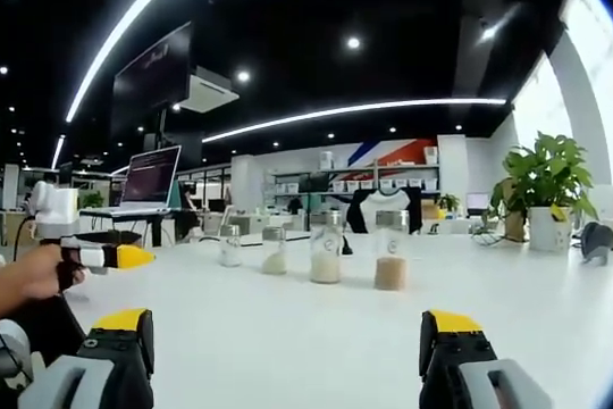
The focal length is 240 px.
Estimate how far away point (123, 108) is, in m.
0.839
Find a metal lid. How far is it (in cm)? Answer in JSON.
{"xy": [386, 218], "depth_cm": 33.7}
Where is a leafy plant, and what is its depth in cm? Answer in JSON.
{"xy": [450, 201], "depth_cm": 256.0}
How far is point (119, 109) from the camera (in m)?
0.852
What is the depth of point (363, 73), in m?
3.111
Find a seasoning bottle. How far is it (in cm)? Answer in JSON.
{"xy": [326, 224], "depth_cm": 38.1}
